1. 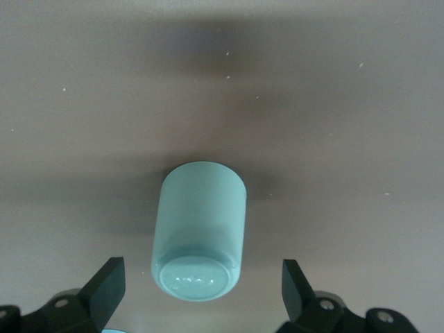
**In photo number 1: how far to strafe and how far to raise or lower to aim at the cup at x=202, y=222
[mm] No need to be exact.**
3 millimetres to the left / 24 millimetres up

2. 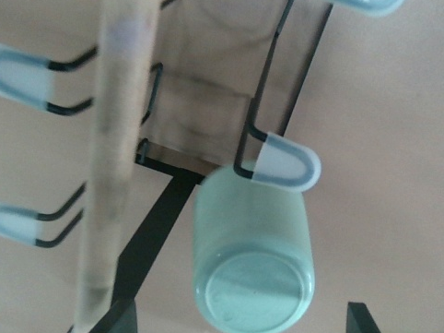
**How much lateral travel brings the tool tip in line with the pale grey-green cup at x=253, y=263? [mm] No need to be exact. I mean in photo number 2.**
4 millimetres to the right

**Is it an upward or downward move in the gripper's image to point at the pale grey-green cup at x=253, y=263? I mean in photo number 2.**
up

